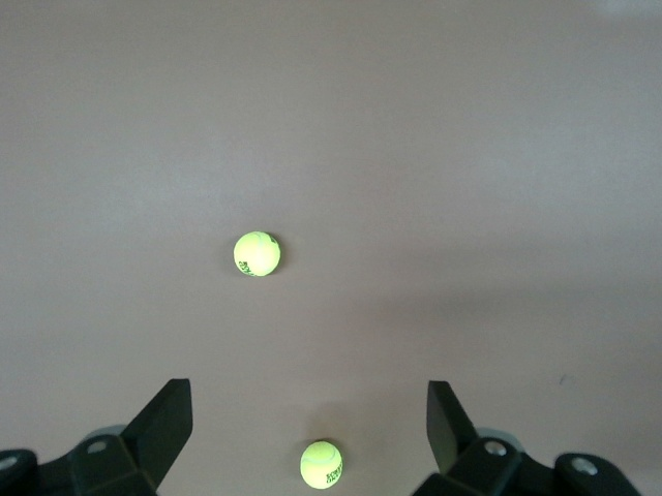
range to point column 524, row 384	67 centimeters.
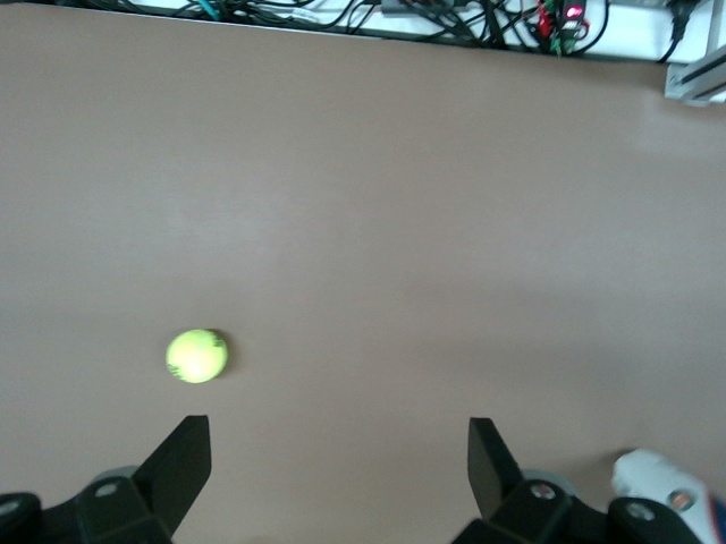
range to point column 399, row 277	60 centimeters.
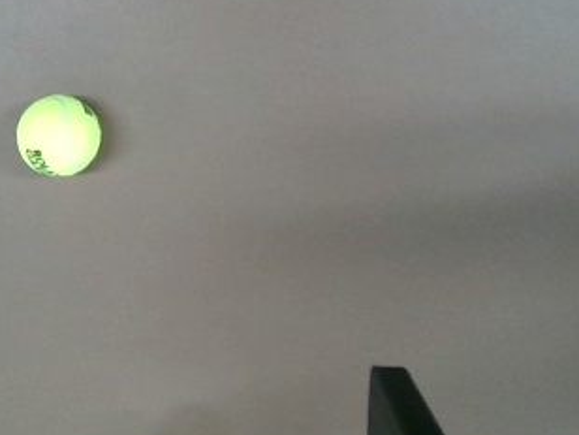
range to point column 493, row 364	72 centimeters.
